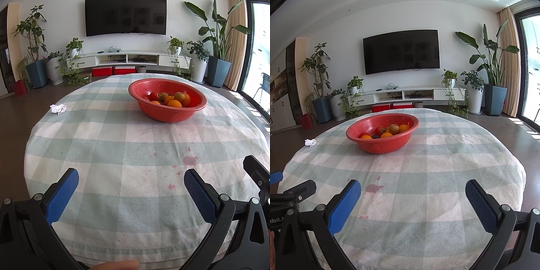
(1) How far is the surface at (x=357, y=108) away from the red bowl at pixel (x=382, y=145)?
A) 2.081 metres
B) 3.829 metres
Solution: A) 2.081 metres
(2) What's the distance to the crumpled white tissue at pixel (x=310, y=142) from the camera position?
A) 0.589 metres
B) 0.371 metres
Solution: B) 0.371 metres
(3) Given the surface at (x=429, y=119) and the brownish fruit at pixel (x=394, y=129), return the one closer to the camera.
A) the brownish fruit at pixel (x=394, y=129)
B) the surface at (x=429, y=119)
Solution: A) the brownish fruit at pixel (x=394, y=129)
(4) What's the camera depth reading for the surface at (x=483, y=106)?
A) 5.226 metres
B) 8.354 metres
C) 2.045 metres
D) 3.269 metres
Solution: C) 2.045 metres
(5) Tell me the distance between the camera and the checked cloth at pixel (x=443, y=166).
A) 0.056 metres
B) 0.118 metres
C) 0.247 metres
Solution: C) 0.247 metres
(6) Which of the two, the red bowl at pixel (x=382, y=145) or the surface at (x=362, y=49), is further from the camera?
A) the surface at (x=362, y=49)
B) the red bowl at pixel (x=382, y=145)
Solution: A) the surface at (x=362, y=49)
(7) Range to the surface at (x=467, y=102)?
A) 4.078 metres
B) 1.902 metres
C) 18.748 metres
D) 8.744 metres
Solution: B) 1.902 metres
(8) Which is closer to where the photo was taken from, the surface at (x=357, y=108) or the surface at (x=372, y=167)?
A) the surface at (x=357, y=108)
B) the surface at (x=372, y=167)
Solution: B) the surface at (x=372, y=167)
